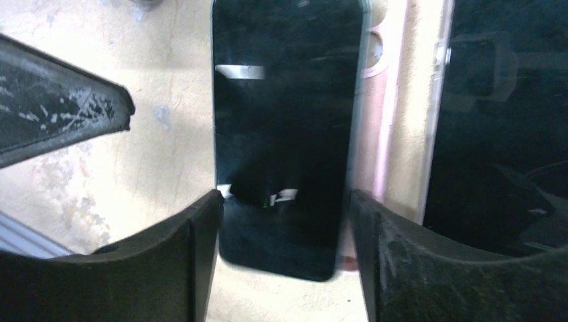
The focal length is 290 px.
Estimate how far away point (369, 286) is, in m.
0.113
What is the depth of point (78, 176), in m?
0.281
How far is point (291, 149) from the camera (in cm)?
14.2
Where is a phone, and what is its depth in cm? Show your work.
Pixel: (289, 47)
Endpoints: (215, 140), (349, 140)
Size in the image = 349 - 215 = 134 px
Real size ≈ 6.6 cm
Depth = focal length · real size / size in the image = 290 · 6.6 / 134 = 14.3 cm
